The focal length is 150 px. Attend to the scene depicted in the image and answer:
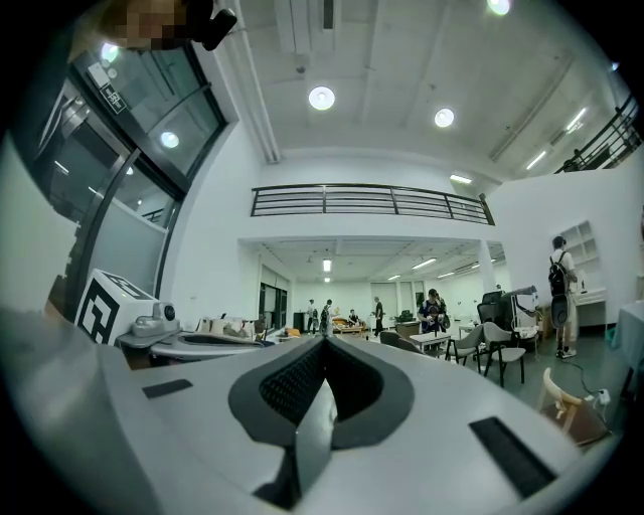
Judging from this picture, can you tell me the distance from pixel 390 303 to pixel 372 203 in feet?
15.605

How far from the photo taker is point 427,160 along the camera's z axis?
12.075 feet

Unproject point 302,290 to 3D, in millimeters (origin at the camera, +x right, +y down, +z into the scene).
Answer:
(-971, 1317, 6472)

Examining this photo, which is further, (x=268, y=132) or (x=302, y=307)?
(x=302, y=307)

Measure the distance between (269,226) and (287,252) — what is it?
5.362ft

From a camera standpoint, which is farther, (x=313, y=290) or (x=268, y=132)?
(x=313, y=290)

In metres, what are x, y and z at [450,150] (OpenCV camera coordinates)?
(4.325, -3.782, 3.669)

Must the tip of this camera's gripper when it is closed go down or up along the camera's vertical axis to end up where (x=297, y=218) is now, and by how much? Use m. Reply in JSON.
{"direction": "up", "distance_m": 0.864}

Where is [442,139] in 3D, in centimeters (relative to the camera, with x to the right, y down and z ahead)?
(404.8, -416.5, 363.3)

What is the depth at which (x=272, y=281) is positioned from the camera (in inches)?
213.06

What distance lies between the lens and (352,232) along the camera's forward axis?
2.835 m

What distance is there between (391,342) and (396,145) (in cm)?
493.8

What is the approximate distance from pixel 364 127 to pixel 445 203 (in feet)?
9.929

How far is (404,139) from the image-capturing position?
361.0 cm

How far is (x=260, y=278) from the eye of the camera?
3.840 meters

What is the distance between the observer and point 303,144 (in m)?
3.543

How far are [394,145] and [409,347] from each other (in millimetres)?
4941

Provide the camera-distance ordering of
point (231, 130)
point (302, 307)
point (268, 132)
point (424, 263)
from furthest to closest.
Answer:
point (302, 307) > point (424, 263) > point (268, 132) > point (231, 130)

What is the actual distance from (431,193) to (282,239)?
12.862 feet

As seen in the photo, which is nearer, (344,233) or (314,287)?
(344,233)

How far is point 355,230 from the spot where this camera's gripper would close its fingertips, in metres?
2.864

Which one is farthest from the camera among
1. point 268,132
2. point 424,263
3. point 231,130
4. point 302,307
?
point 302,307

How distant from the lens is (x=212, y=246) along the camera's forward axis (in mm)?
2121

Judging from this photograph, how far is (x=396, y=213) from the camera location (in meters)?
3.136

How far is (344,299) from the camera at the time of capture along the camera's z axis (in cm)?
636.0

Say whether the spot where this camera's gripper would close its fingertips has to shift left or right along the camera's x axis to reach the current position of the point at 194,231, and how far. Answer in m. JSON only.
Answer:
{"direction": "left", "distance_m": 1.803}

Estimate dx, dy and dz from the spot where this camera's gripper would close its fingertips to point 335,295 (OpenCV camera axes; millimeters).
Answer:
(468, 1468, 6314)
